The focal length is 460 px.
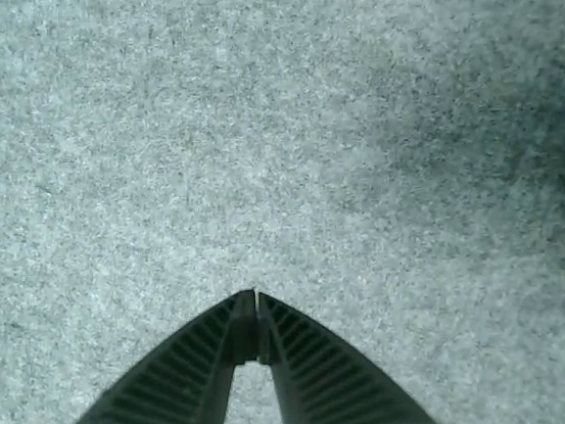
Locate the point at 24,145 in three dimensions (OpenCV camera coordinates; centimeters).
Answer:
(-13.1, -3.4, 23.6)

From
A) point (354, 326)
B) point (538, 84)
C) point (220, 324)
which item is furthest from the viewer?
point (354, 326)

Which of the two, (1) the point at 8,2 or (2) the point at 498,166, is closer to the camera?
(2) the point at 498,166

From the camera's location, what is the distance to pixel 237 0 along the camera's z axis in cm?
20.7

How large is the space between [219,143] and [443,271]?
0.120 metres

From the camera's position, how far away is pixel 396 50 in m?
0.200

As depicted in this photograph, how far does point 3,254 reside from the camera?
0.248m

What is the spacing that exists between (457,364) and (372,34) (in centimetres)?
15.6

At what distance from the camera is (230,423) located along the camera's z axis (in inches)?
9.54

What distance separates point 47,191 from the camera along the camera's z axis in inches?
9.36

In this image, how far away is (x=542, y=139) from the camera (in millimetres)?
196

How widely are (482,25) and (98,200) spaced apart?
0.193 meters

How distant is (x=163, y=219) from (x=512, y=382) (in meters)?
0.184

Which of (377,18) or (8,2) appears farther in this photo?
(8,2)

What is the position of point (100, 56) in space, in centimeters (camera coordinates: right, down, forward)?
(-8.6, -7.3, 22.2)

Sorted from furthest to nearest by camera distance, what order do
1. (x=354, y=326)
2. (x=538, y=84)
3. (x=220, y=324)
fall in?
(x=354, y=326)
(x=538, y=84)
(x=220, y=324)

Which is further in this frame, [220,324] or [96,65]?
[96,65]

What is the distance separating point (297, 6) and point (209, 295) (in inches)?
5.57

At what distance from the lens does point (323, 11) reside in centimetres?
20.2

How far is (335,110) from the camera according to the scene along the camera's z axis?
0.683ft

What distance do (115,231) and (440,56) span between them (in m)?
0.173

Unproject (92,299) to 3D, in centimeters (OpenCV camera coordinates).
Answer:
(-10.1, 4.7, 24.4)

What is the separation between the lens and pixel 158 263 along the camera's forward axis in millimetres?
234
